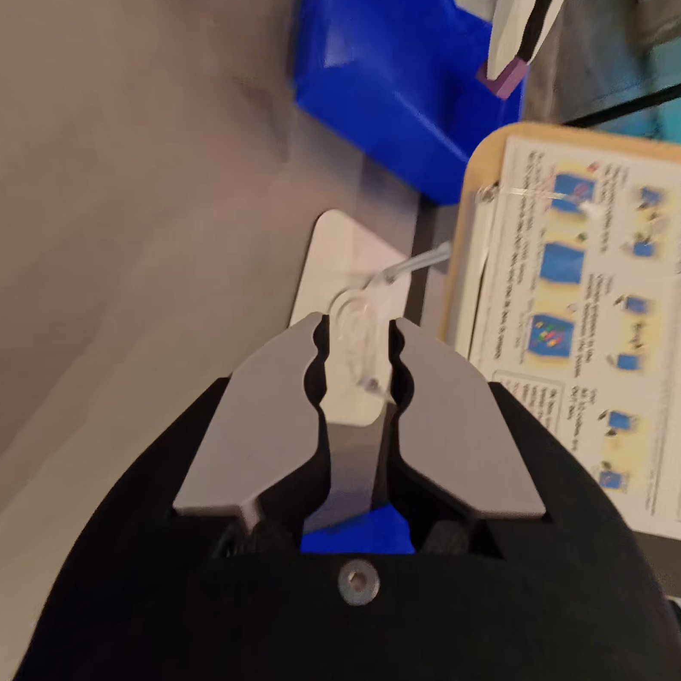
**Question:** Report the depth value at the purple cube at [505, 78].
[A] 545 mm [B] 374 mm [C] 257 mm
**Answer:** [C] 257 mm

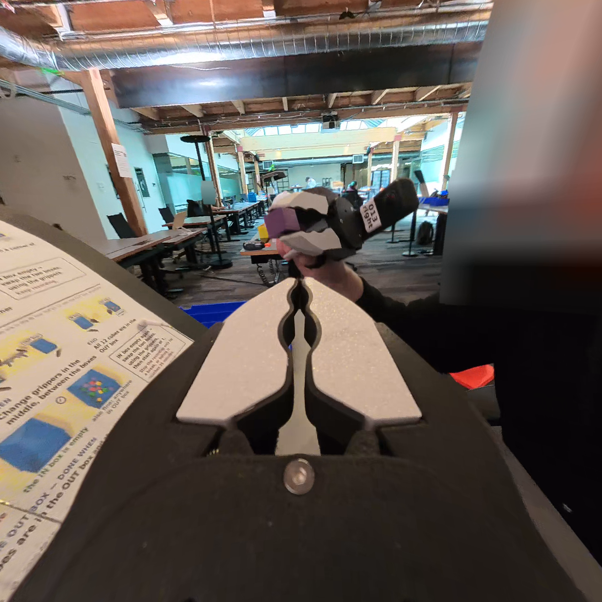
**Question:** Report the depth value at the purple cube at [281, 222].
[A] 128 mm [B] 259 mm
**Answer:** [B] 259 mm

